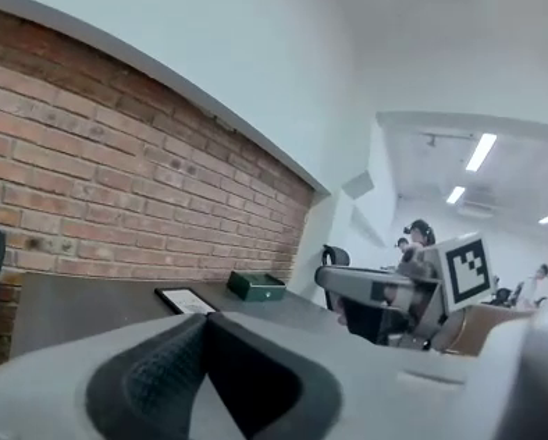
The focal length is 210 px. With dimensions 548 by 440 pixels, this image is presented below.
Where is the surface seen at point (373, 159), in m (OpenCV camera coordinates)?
(0.777, -0.449, 1.613)

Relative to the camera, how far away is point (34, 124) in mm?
273

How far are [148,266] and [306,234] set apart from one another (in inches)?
46.42

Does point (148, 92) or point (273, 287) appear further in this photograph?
point (273, 287)

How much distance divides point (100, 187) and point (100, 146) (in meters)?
0.12

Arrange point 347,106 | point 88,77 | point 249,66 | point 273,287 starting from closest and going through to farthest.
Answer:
point 88,77, point 249,66, point 273,287, point 347,106

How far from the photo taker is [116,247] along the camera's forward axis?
0.54 meters

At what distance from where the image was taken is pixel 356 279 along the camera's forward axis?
0.21 m

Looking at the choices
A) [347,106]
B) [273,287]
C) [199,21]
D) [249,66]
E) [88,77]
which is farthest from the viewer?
[347,106]

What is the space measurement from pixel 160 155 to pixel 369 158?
1.41 meters

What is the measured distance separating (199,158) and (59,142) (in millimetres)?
486

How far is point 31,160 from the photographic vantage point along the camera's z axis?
0.945 ft

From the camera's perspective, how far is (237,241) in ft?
3.35

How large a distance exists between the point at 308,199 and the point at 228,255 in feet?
2.66

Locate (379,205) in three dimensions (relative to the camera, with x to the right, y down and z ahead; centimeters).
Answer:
(140.6, -18.4, 284.8)

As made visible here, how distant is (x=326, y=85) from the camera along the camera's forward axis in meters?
1.22

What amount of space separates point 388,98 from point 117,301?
2.10 metres

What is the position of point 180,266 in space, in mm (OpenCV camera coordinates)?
(-363, 191, 764)

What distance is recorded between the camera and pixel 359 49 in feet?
5.43

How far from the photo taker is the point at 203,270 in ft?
2.87

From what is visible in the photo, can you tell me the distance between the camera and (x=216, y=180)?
83.5 centimetres

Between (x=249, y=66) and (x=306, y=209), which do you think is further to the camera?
(x=306, y=209)

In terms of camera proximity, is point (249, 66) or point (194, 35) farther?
point (249, 66)
